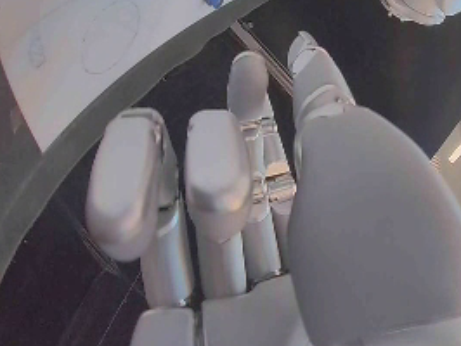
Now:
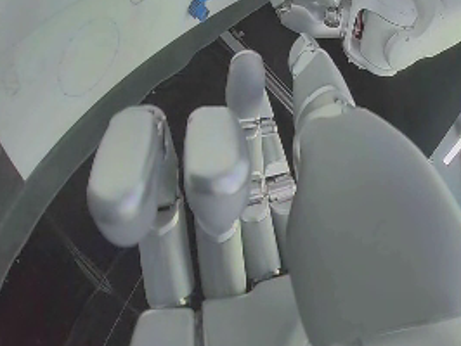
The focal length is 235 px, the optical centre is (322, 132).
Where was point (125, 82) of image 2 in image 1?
[142, 64]
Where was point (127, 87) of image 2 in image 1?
[143, 69]
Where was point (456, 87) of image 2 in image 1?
out of view
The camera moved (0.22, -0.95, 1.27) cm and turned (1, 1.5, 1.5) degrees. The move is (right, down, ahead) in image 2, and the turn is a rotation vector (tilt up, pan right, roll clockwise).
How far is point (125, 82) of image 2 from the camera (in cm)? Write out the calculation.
In image 1: (142, 64)
Lens distortion: too large to triangulate
Estimated depth ≈ 21.3 cm
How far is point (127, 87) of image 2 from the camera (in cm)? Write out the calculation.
In image 1: (143, 69)
Lens distortion: too large to triangulate
Estimated depth ≈ 22.1 cm
